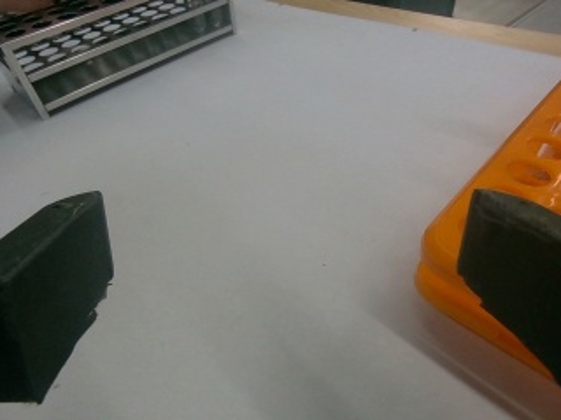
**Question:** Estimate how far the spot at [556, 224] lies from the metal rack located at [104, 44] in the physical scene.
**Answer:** 39.6 centimetres

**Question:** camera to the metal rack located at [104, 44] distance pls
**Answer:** 35.8 centimetres

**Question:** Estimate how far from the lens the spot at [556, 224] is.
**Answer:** 7.3 centimetres

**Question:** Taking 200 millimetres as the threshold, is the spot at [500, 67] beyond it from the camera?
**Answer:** yes

